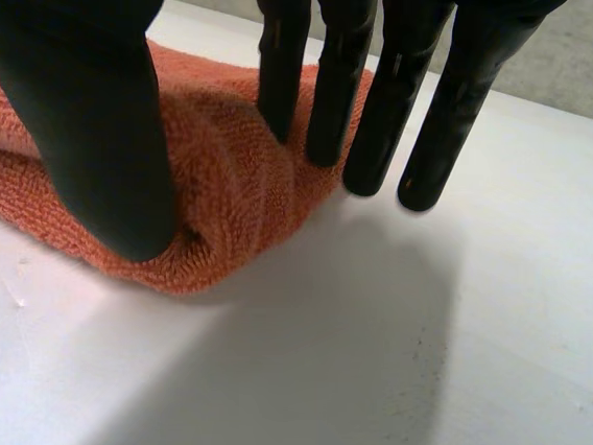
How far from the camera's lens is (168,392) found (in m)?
0.178

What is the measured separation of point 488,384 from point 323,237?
0.124m

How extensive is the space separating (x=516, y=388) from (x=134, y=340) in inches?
7.61

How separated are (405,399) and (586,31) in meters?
0.548

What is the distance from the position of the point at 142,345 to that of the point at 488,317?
0.635ft

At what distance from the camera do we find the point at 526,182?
0.378m

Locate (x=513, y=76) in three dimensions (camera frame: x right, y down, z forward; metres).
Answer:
(0.296, -0.199, 0.573)

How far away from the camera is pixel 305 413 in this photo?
0.182 metres

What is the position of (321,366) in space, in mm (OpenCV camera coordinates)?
(12, 70, 201)

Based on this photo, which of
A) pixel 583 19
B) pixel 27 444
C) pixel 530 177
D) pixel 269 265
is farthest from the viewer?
pixel 583 19

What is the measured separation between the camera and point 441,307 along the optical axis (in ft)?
0.802

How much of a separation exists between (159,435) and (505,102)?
0.558 m

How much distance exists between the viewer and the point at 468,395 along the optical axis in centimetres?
20.4

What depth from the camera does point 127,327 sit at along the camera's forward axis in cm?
19.8

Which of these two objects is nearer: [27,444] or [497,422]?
[27,444]

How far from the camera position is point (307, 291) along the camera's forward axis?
235mm

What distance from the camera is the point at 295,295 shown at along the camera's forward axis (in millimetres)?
232

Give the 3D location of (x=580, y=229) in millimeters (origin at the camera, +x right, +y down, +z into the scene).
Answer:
(224, 5, 331)

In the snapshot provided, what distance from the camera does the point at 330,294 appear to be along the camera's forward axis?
0.237 m

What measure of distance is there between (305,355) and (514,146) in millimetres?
349

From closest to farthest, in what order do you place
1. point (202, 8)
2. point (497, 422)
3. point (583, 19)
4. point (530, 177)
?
point (497, 422)
point (530, 177)
point (583, 19)
point (202, 8)

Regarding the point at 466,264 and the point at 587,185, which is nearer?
the point at 466,264
